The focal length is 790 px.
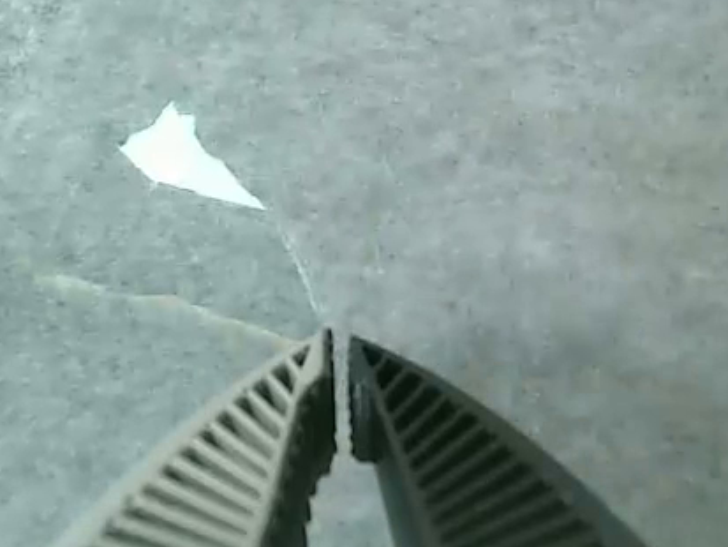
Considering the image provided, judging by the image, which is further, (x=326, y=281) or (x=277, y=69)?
(x=277, y=69)

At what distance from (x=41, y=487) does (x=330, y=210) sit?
0.295 feet

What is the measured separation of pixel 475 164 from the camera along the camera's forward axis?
198 mm

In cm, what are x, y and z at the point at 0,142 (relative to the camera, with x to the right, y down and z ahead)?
(-9.6, -3.5, 21.3)

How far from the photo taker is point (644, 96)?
201 millimetres

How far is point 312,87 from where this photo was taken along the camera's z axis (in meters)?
0.210

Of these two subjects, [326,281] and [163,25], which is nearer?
[326,281]

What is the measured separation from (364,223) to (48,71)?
3.90 inches

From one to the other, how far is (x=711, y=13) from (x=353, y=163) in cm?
10.5

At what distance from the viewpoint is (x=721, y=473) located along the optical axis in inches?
6.70

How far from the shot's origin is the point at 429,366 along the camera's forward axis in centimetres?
18.3

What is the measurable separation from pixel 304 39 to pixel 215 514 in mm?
152

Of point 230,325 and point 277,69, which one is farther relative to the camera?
point 277,69

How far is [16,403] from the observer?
0.190 meters

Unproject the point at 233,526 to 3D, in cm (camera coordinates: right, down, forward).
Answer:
(-1.4, 2.8, 9.1)

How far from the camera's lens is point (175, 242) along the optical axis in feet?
0.653

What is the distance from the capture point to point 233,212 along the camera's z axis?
0.200 m

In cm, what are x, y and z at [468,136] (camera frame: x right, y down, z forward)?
(2.7, -3.5, 20.1)

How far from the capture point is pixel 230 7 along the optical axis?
0.725ft

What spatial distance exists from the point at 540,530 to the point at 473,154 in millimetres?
126

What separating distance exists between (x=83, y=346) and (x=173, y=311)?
0.022 m
